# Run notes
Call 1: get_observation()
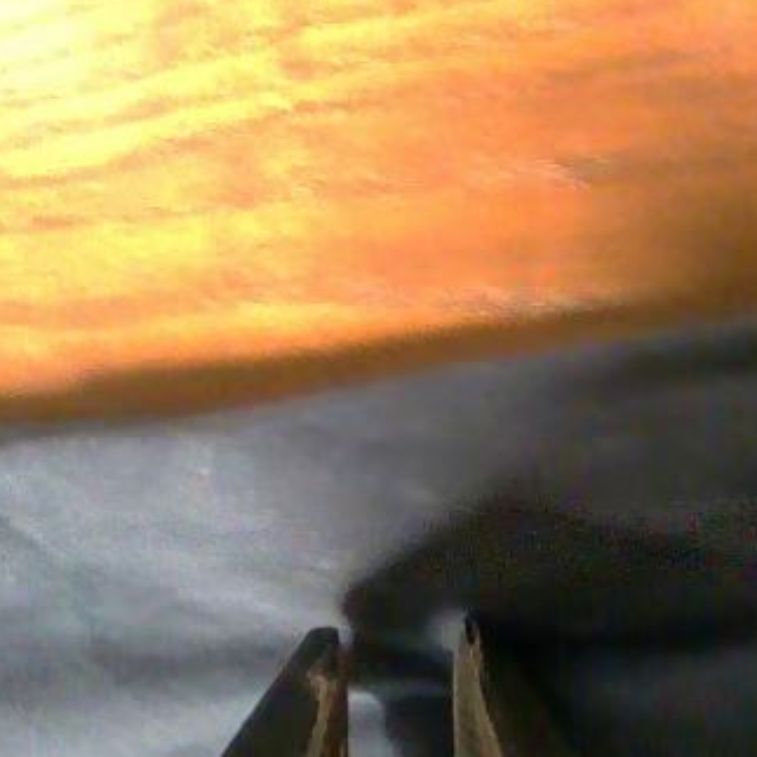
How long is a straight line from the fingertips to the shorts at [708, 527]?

4.2 cm

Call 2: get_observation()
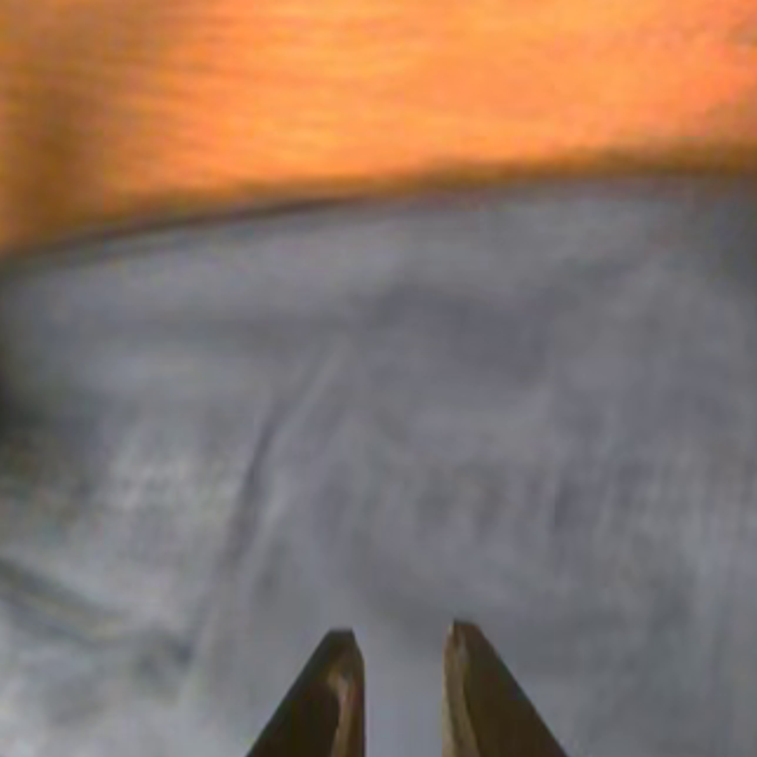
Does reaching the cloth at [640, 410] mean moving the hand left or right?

right

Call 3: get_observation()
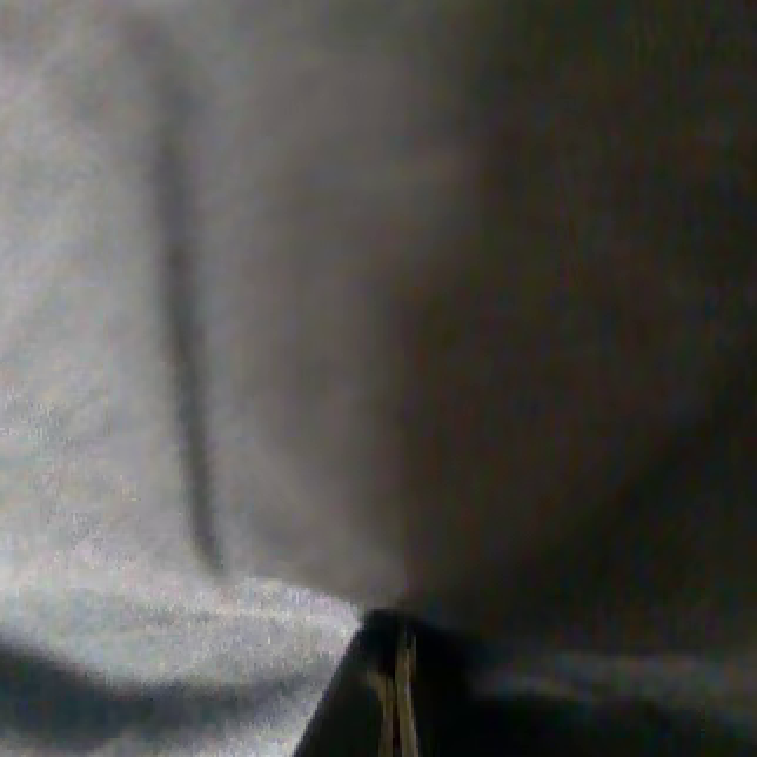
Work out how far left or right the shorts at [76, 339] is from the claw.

left: 4.6 cm

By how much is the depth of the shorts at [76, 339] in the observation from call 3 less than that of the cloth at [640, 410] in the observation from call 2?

8.1 cm

